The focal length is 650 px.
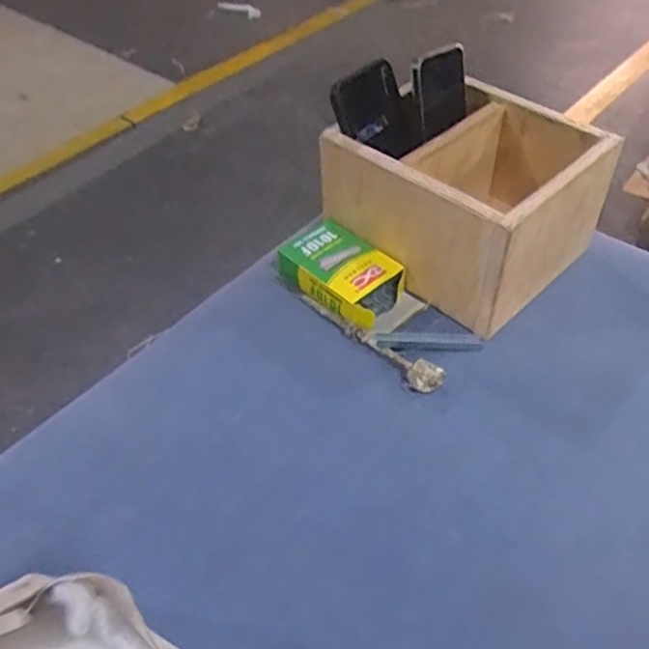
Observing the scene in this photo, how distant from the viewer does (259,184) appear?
2066 mm

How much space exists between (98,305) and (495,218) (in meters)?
1.630

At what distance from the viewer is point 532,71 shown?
225.0 centimetres

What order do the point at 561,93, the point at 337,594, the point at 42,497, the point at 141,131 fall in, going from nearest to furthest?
the point at 337,594
the point at 42,497
the point at 141,131
the point at 561,93

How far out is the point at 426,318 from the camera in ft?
1.983

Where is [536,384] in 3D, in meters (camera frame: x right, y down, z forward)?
(0.183, 0.052, 0.557)

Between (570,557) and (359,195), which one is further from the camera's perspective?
(359,195)

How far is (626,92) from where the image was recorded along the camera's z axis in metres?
2.145

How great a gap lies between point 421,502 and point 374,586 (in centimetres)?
7.2

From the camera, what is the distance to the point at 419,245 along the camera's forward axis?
1.930ft

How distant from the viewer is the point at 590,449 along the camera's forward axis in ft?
1.685

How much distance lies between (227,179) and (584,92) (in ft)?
4.017

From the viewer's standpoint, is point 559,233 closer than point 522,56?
Yes

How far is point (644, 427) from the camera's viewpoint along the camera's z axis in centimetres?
52.9

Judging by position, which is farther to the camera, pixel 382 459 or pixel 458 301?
pixel 458 301

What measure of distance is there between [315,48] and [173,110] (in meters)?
0.450

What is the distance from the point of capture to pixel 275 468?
510 millimetres

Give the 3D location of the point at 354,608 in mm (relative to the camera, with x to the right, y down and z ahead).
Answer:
(20, 191, 434)

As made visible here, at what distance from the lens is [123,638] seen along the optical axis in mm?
367

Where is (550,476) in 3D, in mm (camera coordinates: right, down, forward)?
(173, 117, 495)

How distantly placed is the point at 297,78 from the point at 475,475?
1.684 metres

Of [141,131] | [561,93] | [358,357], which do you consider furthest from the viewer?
[561,93]

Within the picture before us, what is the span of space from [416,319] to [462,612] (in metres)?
0.263
